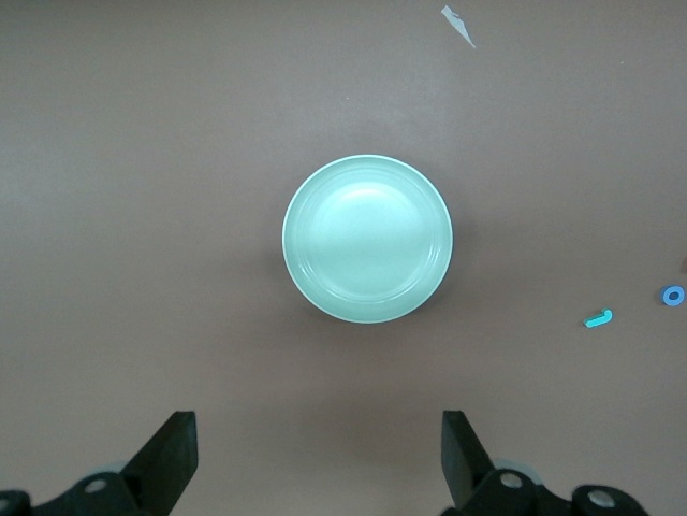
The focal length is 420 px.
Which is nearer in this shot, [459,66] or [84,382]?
[459,66]

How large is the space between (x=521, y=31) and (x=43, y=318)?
2.273 ft

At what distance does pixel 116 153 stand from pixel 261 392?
13.99 inches

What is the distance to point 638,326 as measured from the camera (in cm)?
51.0

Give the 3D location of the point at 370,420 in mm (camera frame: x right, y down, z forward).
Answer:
(32, 212, 558)

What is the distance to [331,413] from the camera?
1.835 ft

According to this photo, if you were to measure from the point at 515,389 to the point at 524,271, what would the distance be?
0.157 meters

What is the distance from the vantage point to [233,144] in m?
0.495

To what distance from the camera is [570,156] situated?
1.558ft

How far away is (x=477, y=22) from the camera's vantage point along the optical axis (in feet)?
1.484

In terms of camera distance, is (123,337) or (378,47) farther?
(123,337)

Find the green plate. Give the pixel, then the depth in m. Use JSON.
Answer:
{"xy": [368, 240], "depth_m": 0.502}

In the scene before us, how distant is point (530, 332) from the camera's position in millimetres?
520

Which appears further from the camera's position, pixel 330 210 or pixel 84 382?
pixel 84 382

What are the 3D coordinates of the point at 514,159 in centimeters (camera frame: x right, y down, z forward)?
(19.4, -11.9, 48.0)

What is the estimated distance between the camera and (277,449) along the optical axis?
57.6 centimetres

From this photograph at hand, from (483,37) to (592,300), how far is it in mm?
335

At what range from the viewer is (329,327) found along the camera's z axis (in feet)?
1.755
